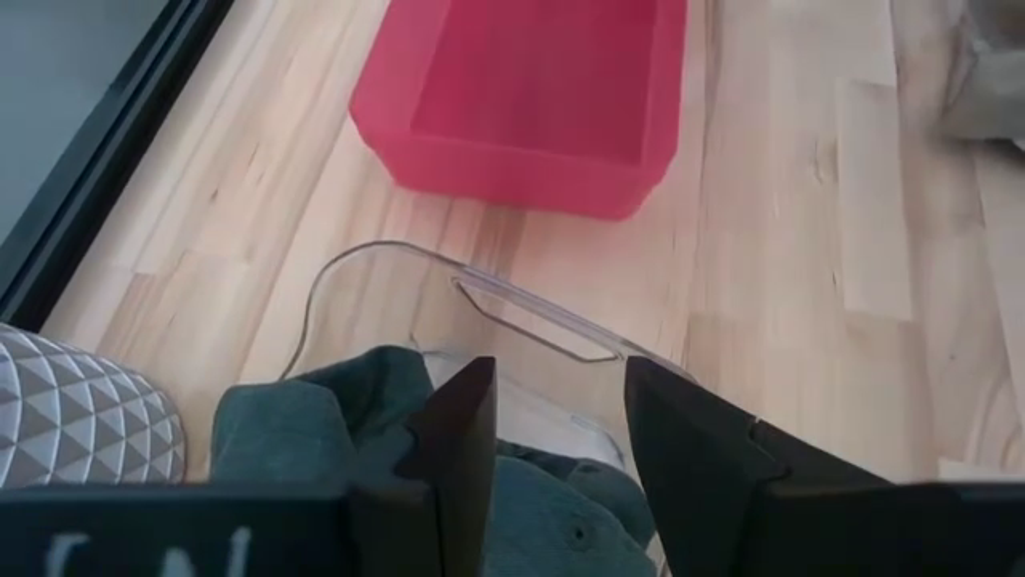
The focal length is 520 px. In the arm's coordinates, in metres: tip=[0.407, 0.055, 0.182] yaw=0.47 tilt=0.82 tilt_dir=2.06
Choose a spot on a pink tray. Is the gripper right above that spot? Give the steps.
Pink tray: pixel (514, 106)
Where the gripper would land: (545, 489)
Offset right in the image ≈ -0.017 m
Offset up in the image ≈ 0.256 m
Image right, in the arm's axes = (cos(yaw), sin(yaw)) = (cos(0.47), sin(0.47)) = (0.892, 0.453)
Image up, in the arm's axes = (-sin(yaw), cos(yaw)) = (-0.453, 0.892)
Move = offset right × image right + offset up × image up = -0.017 × (0.892, 0.453) + 0.256 × (-0.453, 0.892) = (-0.131, 0.221) m
Target = tip + move = (0.407, 0.055) + (-0.131, 0.221) = (0.276, 0.276) m
Distance to move = √((-0.131)² + 0.221²) = 0.257 m
Lined up (within 0.02 m)? 0.257 ≥ 0.02, so no
